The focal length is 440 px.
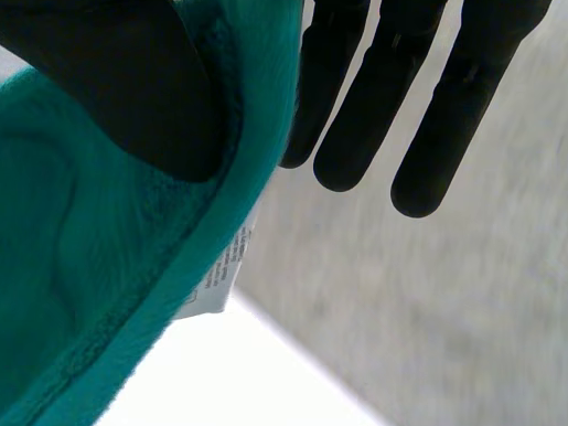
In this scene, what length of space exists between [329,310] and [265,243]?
14.5 cm

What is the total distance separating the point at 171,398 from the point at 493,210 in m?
0.463

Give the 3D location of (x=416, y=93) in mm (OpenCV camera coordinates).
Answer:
(191, -173, 622)

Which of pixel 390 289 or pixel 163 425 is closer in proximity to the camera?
pixel 163 425

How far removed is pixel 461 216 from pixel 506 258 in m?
0.077

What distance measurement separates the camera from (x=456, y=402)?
57.8cm

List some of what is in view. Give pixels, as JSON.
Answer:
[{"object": "white label", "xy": [223, 274]}]

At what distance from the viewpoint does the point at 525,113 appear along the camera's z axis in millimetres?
565

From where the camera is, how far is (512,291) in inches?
22.05

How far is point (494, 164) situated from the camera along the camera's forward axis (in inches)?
22.70

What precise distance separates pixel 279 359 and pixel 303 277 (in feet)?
0.438

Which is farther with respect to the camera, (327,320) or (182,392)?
(327,320)

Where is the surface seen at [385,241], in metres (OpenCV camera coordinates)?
(0.146, 0.040, 0.627)

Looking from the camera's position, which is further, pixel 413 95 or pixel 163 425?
pixel 413 95

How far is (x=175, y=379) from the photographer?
52.4cm

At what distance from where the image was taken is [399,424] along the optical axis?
60.4 centimetres

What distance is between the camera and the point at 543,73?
1.836 ft

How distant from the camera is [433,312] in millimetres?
596
